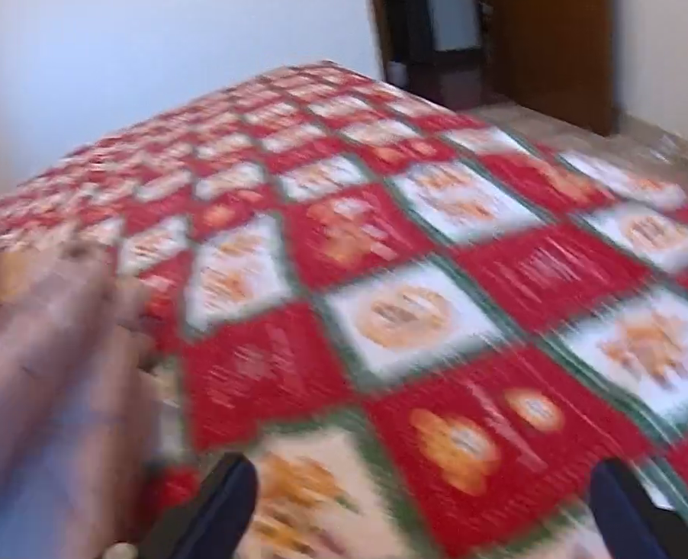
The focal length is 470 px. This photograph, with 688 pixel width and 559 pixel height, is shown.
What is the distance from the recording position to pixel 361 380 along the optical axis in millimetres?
239

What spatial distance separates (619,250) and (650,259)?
2.3 cm

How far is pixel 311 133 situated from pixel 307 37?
5.854 feet

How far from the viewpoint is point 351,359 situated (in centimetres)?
25.4

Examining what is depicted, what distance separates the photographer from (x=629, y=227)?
290 millimetres

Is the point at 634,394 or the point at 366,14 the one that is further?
the point at 366,14

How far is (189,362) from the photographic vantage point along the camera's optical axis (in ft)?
0.947

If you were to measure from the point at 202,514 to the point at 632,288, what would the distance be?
0.829ft

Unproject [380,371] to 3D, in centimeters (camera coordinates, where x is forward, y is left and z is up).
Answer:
(24.0, -1.9, -4.8)

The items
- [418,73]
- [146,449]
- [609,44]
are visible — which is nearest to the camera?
[146,449]

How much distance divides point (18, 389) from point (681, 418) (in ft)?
0.942

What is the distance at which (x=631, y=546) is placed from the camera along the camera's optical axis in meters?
0.068

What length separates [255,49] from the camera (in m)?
2.056

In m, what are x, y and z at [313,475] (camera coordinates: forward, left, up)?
(0.198, 0.015, -0.087)

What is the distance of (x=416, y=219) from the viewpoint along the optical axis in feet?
1.197

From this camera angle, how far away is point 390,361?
0.244 m

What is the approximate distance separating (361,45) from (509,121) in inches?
34.65

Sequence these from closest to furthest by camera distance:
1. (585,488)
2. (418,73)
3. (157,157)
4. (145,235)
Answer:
(585,488)
(145,235)
(157,157)
(418,73)

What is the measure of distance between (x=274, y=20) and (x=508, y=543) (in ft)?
7.714

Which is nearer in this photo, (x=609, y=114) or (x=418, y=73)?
(x=609, y=114)

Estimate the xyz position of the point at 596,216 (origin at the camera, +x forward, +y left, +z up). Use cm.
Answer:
(31.1, -18.5, 5.1)

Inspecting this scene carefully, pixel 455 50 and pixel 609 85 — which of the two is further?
pixel 455 50

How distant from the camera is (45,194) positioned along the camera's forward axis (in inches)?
37.28
